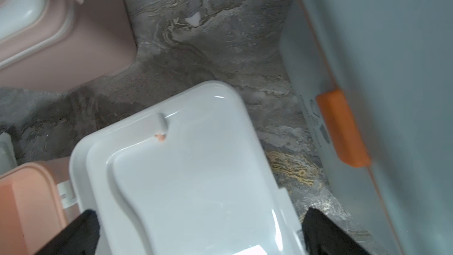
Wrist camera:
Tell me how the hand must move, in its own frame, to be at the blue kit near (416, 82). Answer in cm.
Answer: right: 10.9 cm, then up: 4.8 cm, then forward: 3.9 cm
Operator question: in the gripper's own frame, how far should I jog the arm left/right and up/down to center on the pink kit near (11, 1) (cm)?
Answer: left: 15.2 cm, then up: 8.1 cm
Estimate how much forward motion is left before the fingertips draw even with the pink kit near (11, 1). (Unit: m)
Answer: 0.114 m
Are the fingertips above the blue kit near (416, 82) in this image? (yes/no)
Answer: no
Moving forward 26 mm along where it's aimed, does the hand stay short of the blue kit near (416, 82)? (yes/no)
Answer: yes
